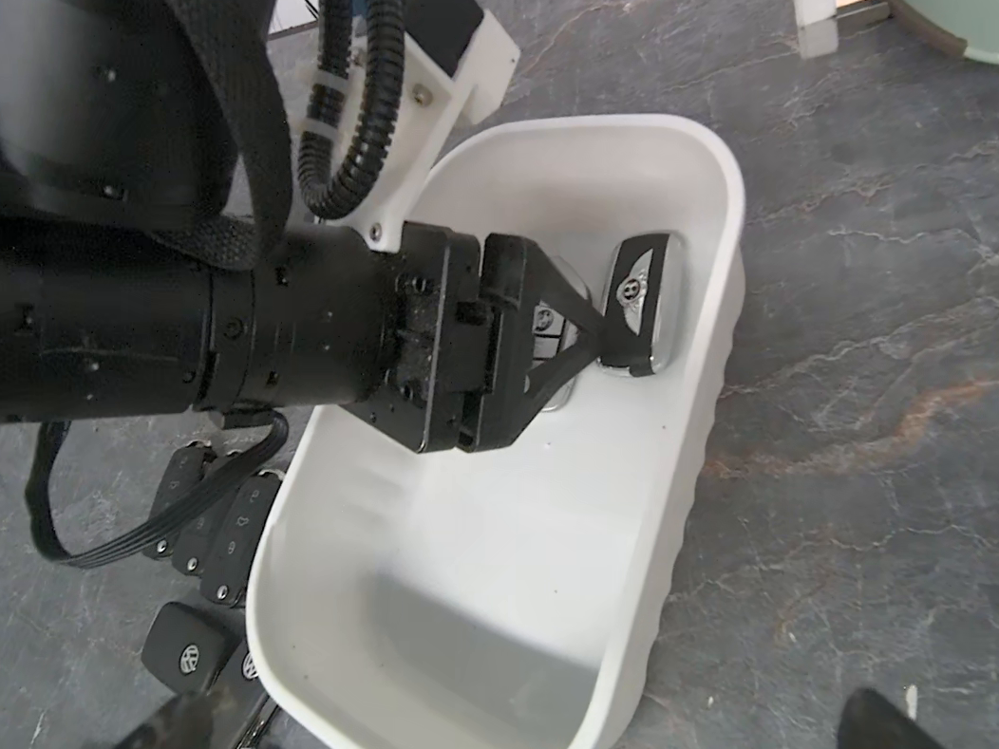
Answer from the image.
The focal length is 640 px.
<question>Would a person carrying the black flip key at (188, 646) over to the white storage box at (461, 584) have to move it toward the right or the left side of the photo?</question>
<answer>right</answer>
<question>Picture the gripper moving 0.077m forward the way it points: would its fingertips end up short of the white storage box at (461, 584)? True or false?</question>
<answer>true</answer>
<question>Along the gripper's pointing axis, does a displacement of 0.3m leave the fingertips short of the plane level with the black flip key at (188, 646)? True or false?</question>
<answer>false</answer>
